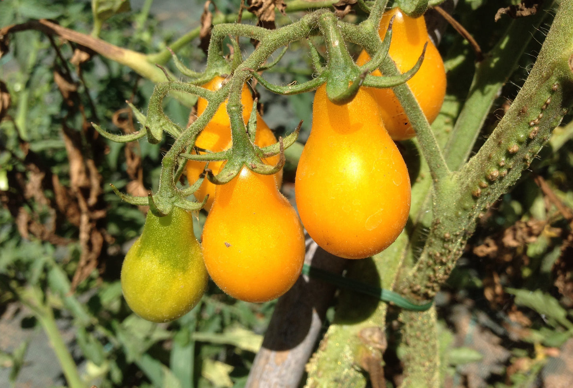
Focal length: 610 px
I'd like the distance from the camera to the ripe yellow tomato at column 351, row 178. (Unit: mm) 145
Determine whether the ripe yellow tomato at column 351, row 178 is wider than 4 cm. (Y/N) N
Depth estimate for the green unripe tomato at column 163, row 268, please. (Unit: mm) 171
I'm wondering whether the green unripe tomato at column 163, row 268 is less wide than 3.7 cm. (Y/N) Y
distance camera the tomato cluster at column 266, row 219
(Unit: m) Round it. 0.16
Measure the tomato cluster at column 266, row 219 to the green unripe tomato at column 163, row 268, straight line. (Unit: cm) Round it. 4
